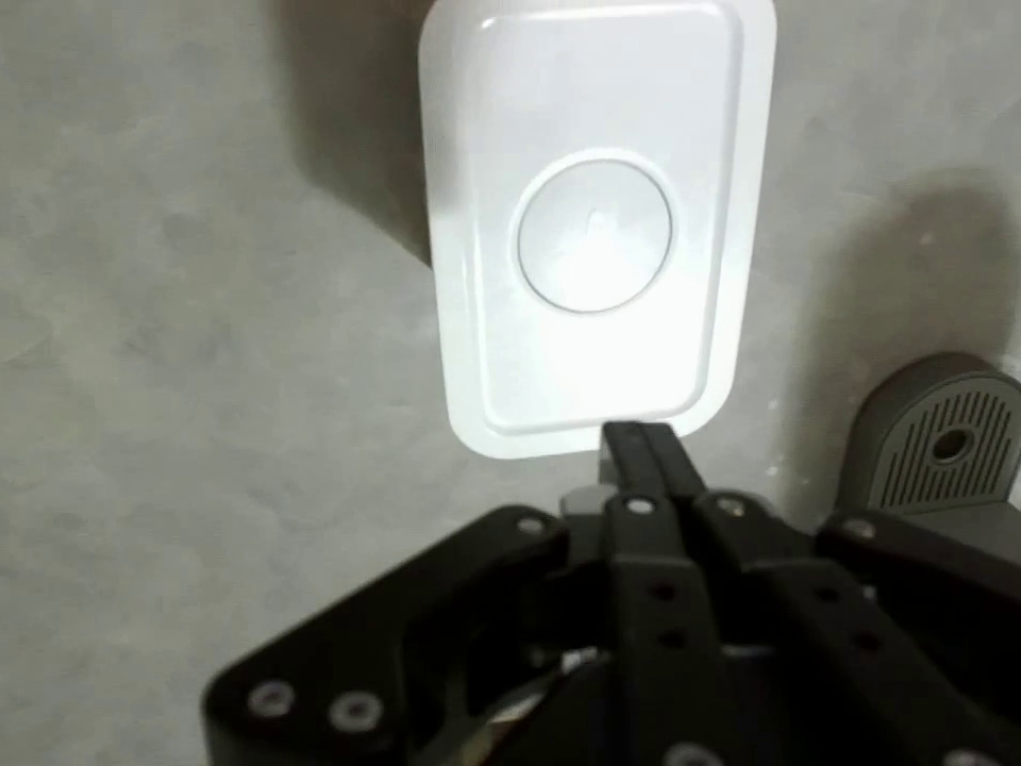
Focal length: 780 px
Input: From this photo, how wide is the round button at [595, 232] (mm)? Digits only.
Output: 50
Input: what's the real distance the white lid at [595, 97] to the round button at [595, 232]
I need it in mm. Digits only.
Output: 41
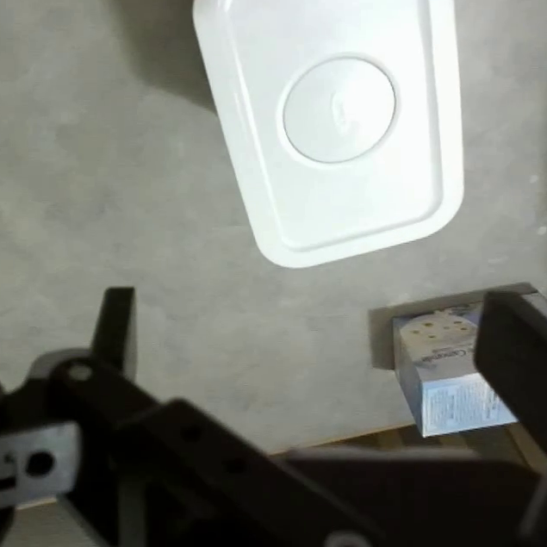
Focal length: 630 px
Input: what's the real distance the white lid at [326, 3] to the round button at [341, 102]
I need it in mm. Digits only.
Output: 45
